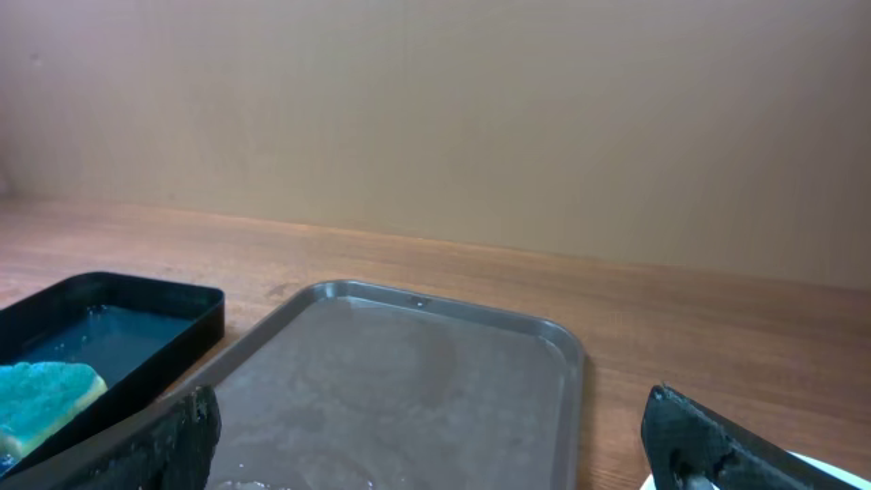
Operator: For alignment with the sponge at x=49, y=389, is a left correction of the hand required?
Robot: yep
Operator: How far in front of the end effector tip, along its axis, is the sponge at x=49, y=389?
Robot: 169 mm
